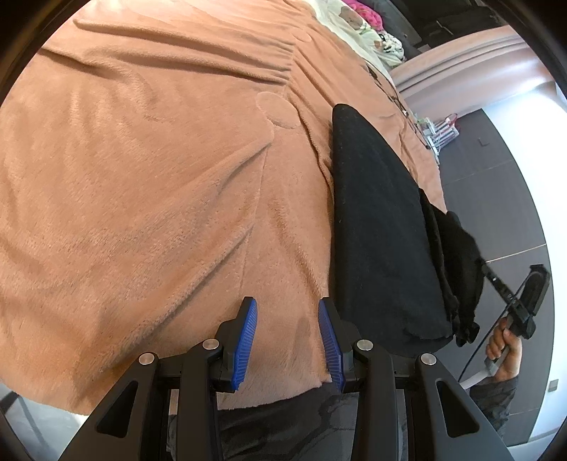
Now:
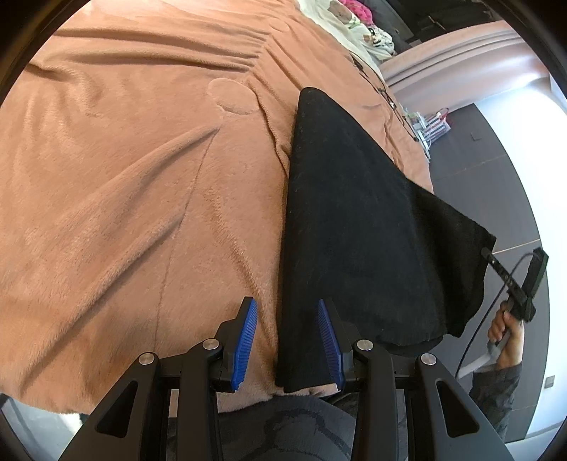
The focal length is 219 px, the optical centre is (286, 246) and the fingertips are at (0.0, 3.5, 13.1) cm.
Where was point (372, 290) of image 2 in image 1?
[400, 288]
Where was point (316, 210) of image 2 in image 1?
[359, 219]
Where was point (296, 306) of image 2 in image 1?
[348, 303]
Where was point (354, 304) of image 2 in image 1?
[388, 299]
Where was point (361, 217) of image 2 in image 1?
[391, 224]
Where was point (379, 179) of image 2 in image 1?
[400, 189]
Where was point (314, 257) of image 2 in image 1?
[360, 259]
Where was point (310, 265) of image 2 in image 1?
[358, 266]
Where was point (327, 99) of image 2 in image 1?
[358, 115]
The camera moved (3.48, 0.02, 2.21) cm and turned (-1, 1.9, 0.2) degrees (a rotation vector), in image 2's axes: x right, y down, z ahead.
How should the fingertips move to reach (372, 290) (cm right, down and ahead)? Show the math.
Same point in image 1: (400, 288)
Lens distortion: too large to triangulate
Depth ~ 18.5 cm
Right of the camera ~ 7.8 cm
Down from the camera ~ 4.0 cm
Offset = (right, down, depth) - fingertips = (7.8, 4.0, 18.5) - (0.0, 3.5, 13.1) = (7.8, 0.5, 5.4) cm
Between the fingers? no
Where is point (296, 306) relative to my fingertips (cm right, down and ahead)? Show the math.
Same point in image 1: (348, 303)
Lens distortion: small
With the camera's turn undone = (348, 303) rotated by (1, -1.9, -0.2) degrees = (340, 298)
Parallax in x = 340 - 296 = 44 px
Pixels from centre = 340 - 286 = 54 px
Depth = (focal length * move right - pixels from centre * move ahead) / parallax = (219 * 3.48 - 54 * 2.21) / 44 = (762.12 - 119.34) / 44 = 642.78 / 44 = 14.6 cm
Right of the camera = (x - centre x) * depth / focal length = (296 - 286) * 14.6 / 219 = 0.7 cm
Down from the camera = (y - centre y) * depth / focal length = (306 - 246) * 14.6 / 219 = 4.0 cm
Offset = (right, down, depth) - fingertips = (0.7, 4.0, 14.6) - (0.0, 3.5, 13.1) = (0.7, 0.5, 1.5) cm
Between the fingers? maybe
